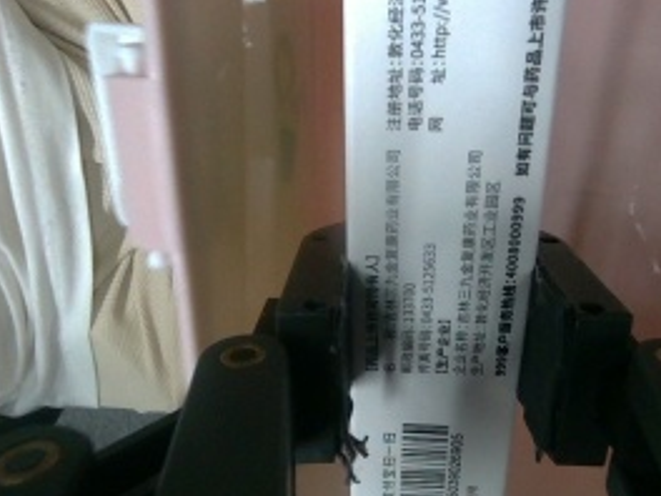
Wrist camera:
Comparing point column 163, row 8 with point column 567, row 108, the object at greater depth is point column 567, row 108.
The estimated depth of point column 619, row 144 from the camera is twenty centimetres.
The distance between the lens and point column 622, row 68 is nineteen centimetres.
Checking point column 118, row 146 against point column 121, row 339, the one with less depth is point column 118, row 146.
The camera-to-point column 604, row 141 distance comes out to twenty centimetres.
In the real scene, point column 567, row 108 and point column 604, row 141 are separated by two centimetres, point to point.
